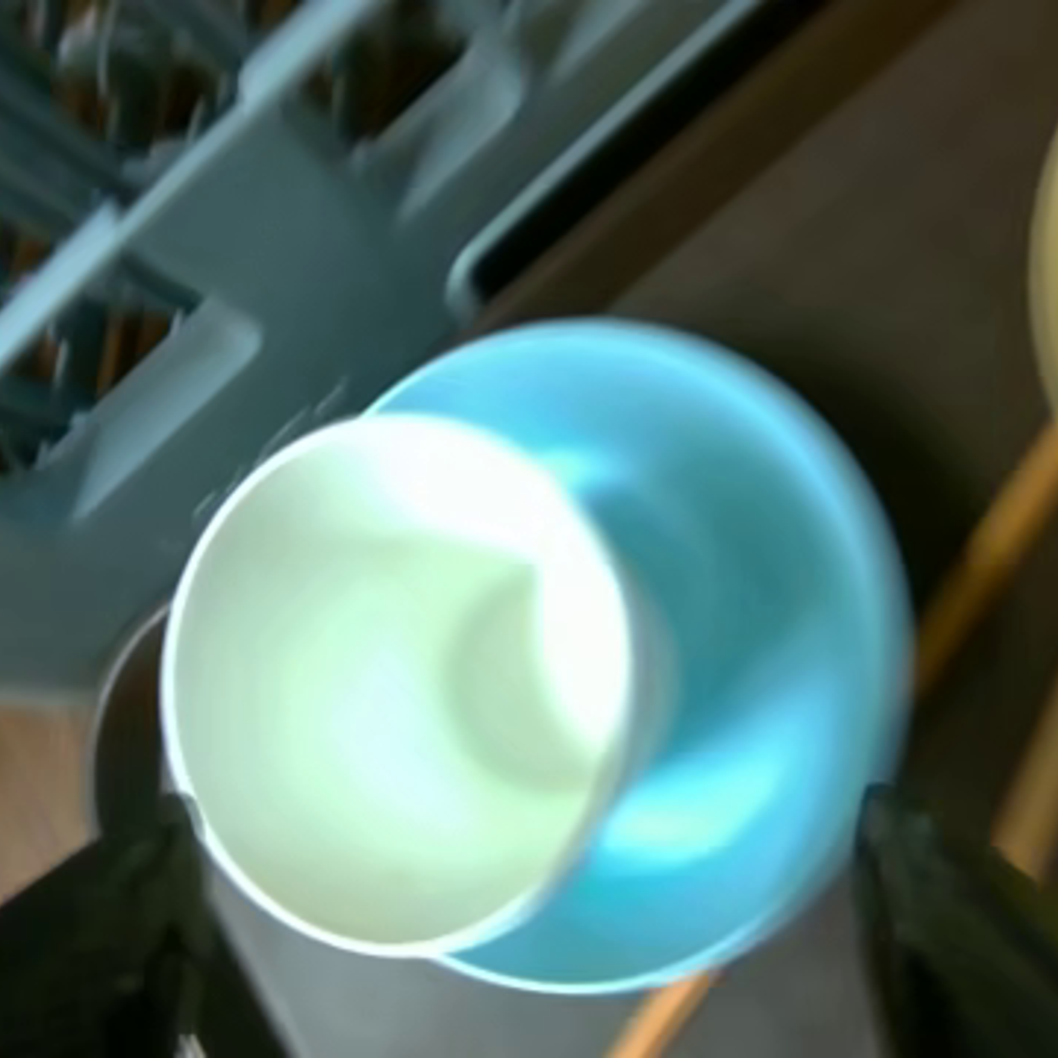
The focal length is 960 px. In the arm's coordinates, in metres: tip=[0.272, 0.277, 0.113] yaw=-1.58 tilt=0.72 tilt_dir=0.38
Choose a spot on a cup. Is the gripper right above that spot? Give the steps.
Cup: at (412, 695)
Spot straight below the gripper: (589, 843)
Offset right in the picture ≈ -0.040 m
Offset up in the picture ≈ 0.021 m
Picture right, in the arm's axes = (cos(yaw), sin(yaw)) = (cos(-1.58), sin(-1.58)) = (-0.009, -1.000)
Picture up, in the arm's axes = (-sin(yaw), cos(yaw)) = (1.000, -0.009)
Move = offset right × picture right + offset up × picture up = -0.040 × (-0.009, -1.000) + 0.021 × (1.000, -0.009) = (0.021, 0.040) m
New position = tip + move = (0.272, 0.277) + (0.021, 0.040) = (0.293, 0.317) m
Length of the move = √(0.021² + 0.040²) = 0.045 m
Lined up (within 0.02 m)? 0.045 ≥ 0.02, so no
